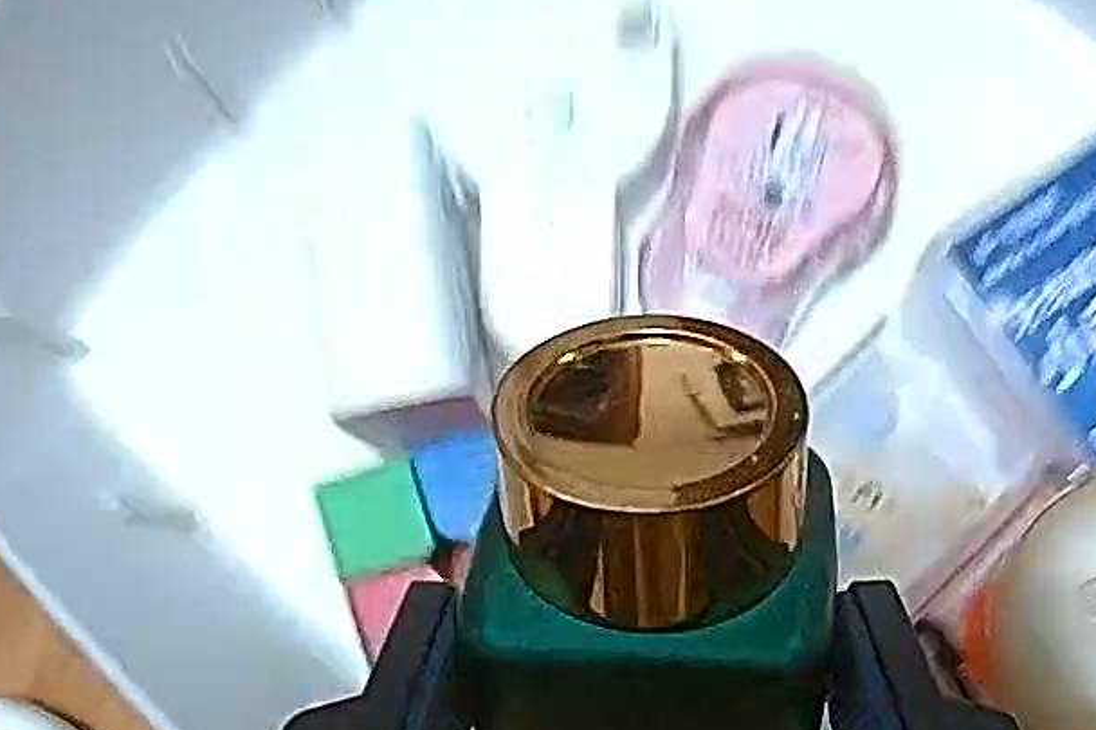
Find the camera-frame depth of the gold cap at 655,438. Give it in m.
That's 0.108 m.

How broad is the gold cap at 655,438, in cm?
About 2.9 cm, judging by the image.

